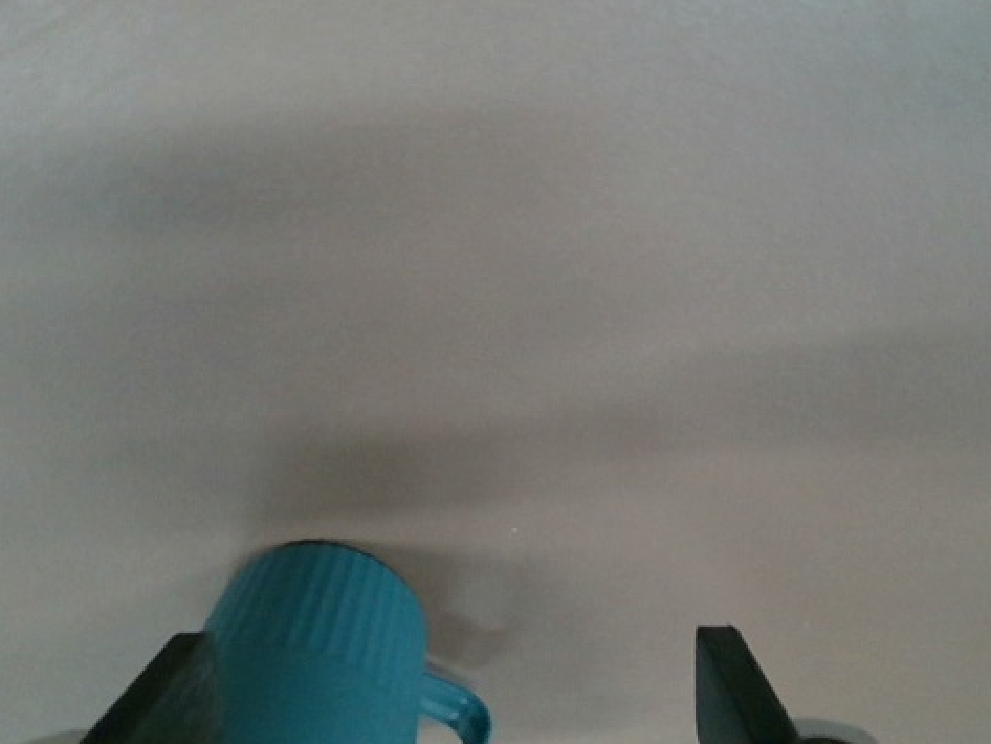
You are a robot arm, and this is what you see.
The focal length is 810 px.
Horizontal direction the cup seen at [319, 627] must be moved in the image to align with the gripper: right.
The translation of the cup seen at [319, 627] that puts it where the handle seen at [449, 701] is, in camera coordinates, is 32 mm right, 45 mm down and 55 mm forward.
